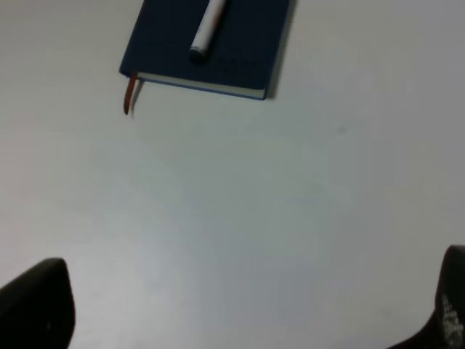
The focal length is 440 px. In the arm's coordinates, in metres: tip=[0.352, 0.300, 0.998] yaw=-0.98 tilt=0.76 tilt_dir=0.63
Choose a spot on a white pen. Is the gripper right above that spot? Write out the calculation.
White pen: pixel (211, 21)
Spot straight below the gripper: (253, 321)
Gap right in the image ≈ -0.034 m
Gap up in the image ≈ 0.274 m
Image right, in the arm's axes = (cos(yaw), sin(yaw)) = (cos(-0.98), sin(-0.98)) = (0.557, -0.830)
Image up, in the arm's axes = (-sin(yaw), cos(yaw)) = (0.830, 0.557)
Move = gap right · image right + gap up · image up = -0.034 · (0.557, -0.830) + 0.274 · (0.830, 0.557) = (0.208, 0.181) m
New position = tip + move = (0.352, 0.300) + (0.208, 0.181) = (0.560, 0.481) m
Distance to move = √(0.208² + 0.181²) = 0.276 m
Lined up (within 0.02 m)? 0.276 ≥ 0.02, so no
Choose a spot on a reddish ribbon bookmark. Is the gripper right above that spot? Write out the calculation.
Reddish ribbon bookmark: pixel (133, 78)
Spot straight below the gripper: (253, 321)
Gap right in the image ≈ -0.114 m
Gap up in the image ≈ 0.232 m
Image right, in the arm's axes = (cos(yaw), sin(yaw)) = (cos(-0.98), sin(-0.98)) = (0.557, -0.830)
Image up, in the arm's axes = (-sin(yaw), cos(yaw)) = (0.830, 0.557)
Move = gap right · image right + gap up · image up = -0.114 · (0.557, -0.830) + 0.232 · (0.830, 0.557) = (0.129, 0.224) m
New position = tip + move = (0.352, 0.300) + (0.129, 0.224) = (0.481, 0.524) m
Distance to move = √(0.129² + 0.224²) = 0.258 m
Lined up (within 0.02 m)? 0.258 ≥ 0.02, so no
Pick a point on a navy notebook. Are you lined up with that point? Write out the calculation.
Navy notebook: pixel (237, 68)
Spot straight below the gripper: (253, 321)
Gap right in the image ≈ -0.009 m
Gap up in the image ≈ 0.230 m
Image right, in the arm's axes = (cos(yaw), sin(yaw)) = (cos(-0.98), sin(-0.98)) = (0.557, -0.830)
Image up, in the arm's axes = (-sin(yaw), cos(yaw)) = (0.830, 0.557)
Move = gap right · image right + gap up · image up = -0.009 · (0.557, -0.830) + 0.230 · (0.830, 0.557) = (0.186, 0.136) m
New position = tip + move = (0.352, 0.300) + (0.186, 0.136) = (0.538, 0.436) m
Distance to move = √(0.186² + 0.136²) = 0.230 m
Lined up (within 0.02 m)? 0.230 ≥ 0.02, so no
